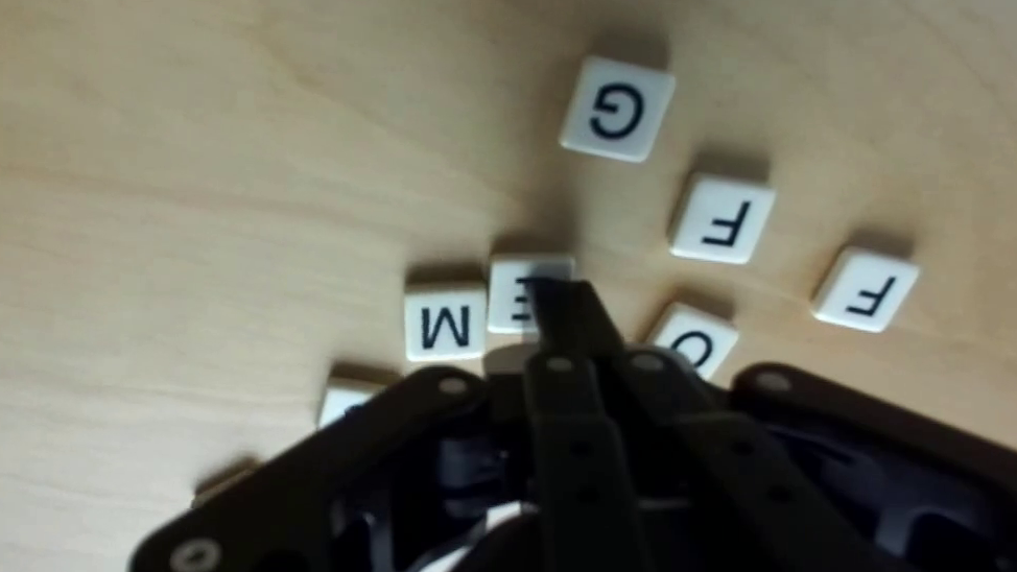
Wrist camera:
The true width of the tile @ <622, 93> is 0.7 in.
